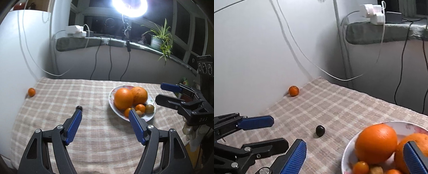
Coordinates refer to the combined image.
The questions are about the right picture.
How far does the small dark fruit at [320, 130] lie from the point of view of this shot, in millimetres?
325

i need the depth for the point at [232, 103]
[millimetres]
441

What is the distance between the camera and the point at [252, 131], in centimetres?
40.6

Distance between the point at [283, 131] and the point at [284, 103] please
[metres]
0.152

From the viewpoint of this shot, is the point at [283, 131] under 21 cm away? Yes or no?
No

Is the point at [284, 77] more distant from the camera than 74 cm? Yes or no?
No

